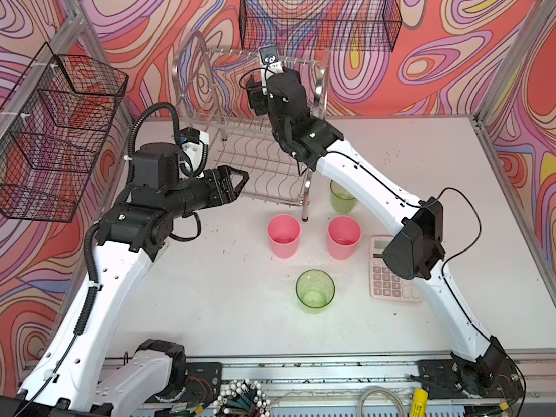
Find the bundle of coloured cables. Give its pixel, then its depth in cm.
(242, 402), 60.1 cm
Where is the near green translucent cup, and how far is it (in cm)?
(315, 287), 86.0 cm
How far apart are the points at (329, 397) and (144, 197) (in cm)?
55.0
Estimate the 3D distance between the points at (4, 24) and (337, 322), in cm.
92.9
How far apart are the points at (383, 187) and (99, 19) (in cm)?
88.2
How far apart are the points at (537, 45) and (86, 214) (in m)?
1.327
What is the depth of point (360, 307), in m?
0.849
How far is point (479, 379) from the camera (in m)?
0.651
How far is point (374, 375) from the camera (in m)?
0.761
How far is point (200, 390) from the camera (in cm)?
72.8
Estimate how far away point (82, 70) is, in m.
0.971
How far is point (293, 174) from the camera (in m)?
1.027
